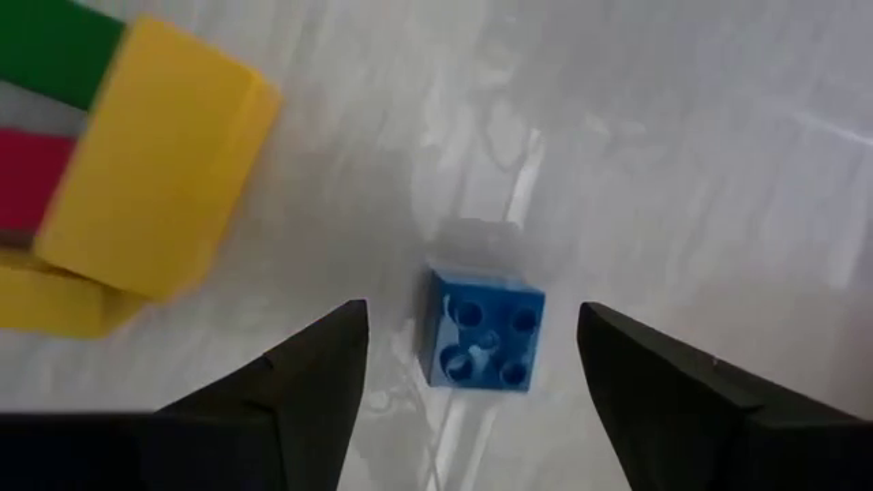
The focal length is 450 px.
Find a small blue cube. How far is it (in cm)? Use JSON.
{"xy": [483, 315], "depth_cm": 13.0}
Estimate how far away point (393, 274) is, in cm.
14.3
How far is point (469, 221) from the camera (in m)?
0.14
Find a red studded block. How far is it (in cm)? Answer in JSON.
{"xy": [34, 154], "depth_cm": 11.1}
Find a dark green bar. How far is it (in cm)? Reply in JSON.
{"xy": [59, 38], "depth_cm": 10.8}
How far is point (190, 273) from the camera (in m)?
0.11
